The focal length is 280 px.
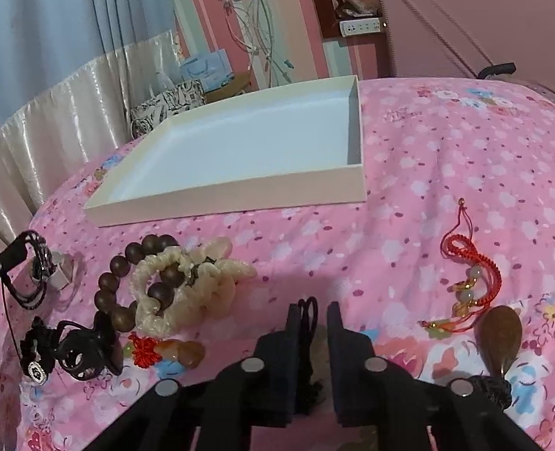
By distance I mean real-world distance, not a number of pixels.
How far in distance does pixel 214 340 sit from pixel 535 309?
0.190 m

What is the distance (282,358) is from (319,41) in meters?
1.100

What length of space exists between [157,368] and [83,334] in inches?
2.34

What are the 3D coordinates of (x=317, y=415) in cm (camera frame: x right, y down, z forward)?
(1.6, 8.9, 11.0)

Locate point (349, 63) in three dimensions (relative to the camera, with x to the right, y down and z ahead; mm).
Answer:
(257, -626, 930)

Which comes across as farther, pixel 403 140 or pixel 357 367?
pixel 403 140

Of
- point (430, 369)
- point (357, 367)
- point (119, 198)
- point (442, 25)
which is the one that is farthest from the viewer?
point (442, 25)

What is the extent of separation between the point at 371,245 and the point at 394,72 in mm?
888

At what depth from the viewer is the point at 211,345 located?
156mm

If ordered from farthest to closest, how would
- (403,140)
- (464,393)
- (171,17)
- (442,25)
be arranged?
(171,17) > (442,25) > (403,140) > (464,393)

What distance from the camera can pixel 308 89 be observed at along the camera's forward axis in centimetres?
37.7

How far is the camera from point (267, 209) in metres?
0.236

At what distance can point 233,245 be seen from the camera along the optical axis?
0.216 m

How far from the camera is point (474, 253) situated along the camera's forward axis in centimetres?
14.0

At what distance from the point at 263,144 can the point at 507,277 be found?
28.1cm

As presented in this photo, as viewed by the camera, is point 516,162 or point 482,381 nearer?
point 482,381

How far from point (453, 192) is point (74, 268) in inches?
15.54

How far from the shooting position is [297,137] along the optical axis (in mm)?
315

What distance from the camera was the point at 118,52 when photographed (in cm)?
61.4

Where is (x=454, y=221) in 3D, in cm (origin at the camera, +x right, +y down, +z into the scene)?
(11.9, -0.4, 16.4)

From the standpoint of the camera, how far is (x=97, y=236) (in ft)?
0.996

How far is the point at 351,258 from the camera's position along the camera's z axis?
0.172m
